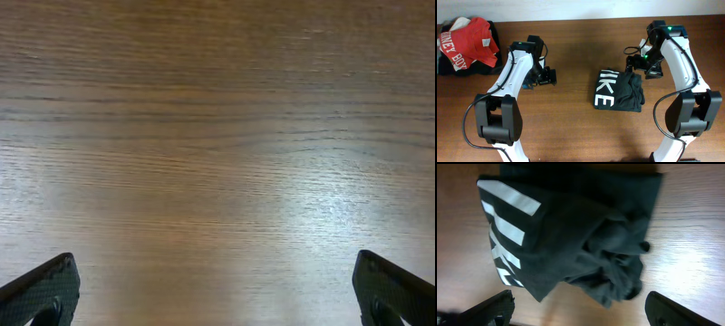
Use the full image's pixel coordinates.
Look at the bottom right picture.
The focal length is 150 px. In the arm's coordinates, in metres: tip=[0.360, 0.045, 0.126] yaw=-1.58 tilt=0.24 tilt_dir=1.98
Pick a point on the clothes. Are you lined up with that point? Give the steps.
Clothes: at (571, 231)
Going straight down, the gripper lands at: (595, 241)
Gap right in the image: about -0.025 m
Gap up in the image: about 0.012 m
Image right, in the arm's axes = (cos(yaw), sin(yaw)) = (cos(-1.58), sin(-1.58)) = (-0.009, -1.000)
Image up, in the arm's axes = (-sin(yaw), cos(yaw)) = (1.000, -0.009)
Move = gap right * image right + gap up * image up = -0.025 * (-0.009, -1.000) + 0.012 * (1.000, -0.009) = (0.012, 0.025) m
New position = tip + move = (0.360, 0.045) + (0.012, 0.025) = (0.372, 0.070) m
Distance to move = sqrt(0.012^2 + 0.025^2) = 0.028 m
Lined up (within 0.02 m)? 0.028 >= 0.02, so no
